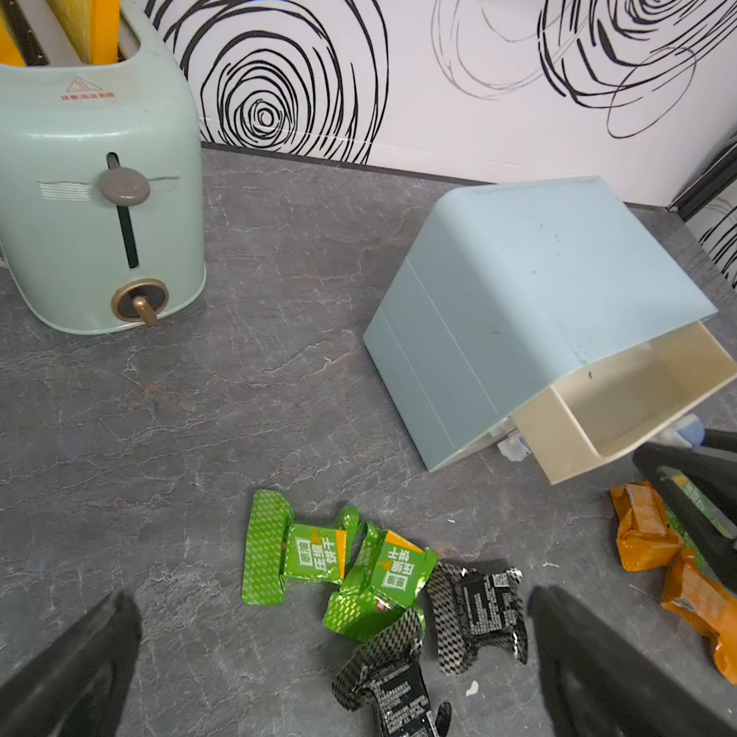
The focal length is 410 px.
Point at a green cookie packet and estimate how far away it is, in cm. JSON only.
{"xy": [290, 548], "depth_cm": 27.5}
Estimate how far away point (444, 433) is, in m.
0.31
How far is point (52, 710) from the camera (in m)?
0.07
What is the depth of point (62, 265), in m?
0.25
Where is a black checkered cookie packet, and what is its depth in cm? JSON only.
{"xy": [475, 600], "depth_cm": 29.4}
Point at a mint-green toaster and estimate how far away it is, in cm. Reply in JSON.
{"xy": [98, 234], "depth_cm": 24.4}
